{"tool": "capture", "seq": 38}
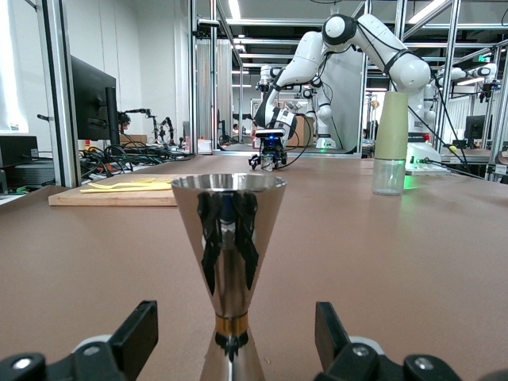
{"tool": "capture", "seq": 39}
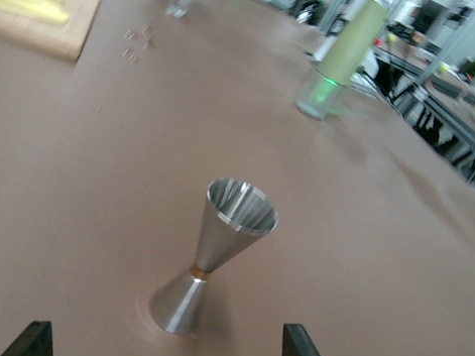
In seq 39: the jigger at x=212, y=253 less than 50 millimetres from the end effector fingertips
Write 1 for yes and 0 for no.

0

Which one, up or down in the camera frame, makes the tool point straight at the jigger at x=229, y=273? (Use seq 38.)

The gripper should go up.

